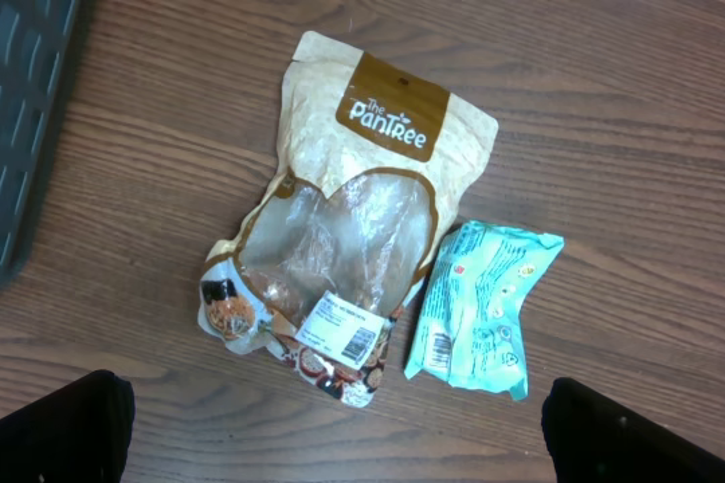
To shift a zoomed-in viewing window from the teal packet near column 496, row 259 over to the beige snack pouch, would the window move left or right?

left

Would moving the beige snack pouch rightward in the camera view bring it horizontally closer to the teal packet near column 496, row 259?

yes

